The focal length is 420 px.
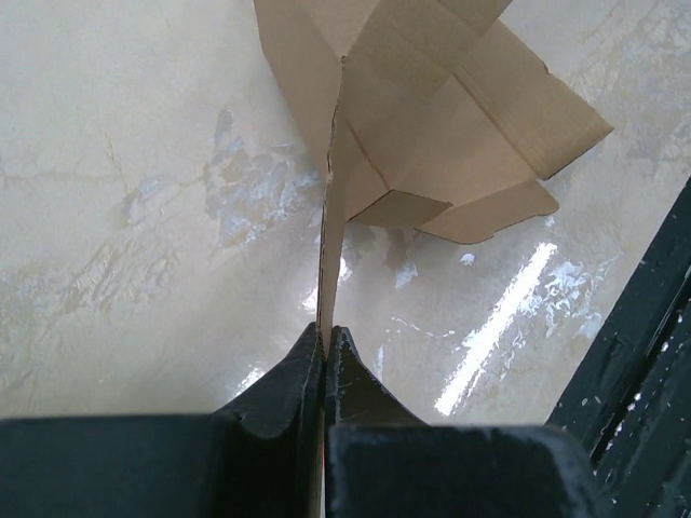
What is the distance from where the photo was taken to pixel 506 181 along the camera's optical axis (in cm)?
28.0

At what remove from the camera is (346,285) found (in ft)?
1.03

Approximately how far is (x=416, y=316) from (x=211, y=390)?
15.7cm

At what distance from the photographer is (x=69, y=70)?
1.155ft

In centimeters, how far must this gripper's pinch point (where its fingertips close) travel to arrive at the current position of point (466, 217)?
16.1

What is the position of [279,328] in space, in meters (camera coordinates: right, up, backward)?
(-0.054, -0.048, -0.309)

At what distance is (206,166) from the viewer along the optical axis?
333 mm

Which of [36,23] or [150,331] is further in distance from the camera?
[36,23]

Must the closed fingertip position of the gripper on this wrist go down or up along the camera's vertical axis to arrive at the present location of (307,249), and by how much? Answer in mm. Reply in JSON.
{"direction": "up", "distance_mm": 34}

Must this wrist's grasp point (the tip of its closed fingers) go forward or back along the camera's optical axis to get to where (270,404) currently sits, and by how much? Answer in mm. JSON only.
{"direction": "back", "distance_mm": 69}

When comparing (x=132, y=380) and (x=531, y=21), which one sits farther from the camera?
(x=531, y=21)

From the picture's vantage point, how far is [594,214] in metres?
0.32

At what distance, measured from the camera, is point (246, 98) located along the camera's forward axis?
0.34 metres

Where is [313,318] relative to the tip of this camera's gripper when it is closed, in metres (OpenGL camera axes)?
(-0.020, -0.017, -0.161)

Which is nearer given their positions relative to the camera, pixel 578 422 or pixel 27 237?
pixel 578 422

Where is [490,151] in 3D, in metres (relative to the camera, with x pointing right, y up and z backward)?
(0.095, 0.076, -0.288)

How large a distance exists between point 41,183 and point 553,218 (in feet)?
1.32

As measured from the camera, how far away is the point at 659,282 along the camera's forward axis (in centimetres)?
30.9

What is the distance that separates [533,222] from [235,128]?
24.6 cm

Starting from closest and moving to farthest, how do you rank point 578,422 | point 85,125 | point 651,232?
point 578,422 → point 651,232 → point 85,125

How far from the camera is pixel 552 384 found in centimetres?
29.7

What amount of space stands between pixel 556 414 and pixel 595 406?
2.8cm

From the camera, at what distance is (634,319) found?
11.98 inches

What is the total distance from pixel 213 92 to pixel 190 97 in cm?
1.9

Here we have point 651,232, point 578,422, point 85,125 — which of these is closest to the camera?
point 578,422

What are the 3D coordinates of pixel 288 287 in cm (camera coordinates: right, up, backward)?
(-4.7, -1.9, -31.4)

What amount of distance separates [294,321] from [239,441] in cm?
27.3
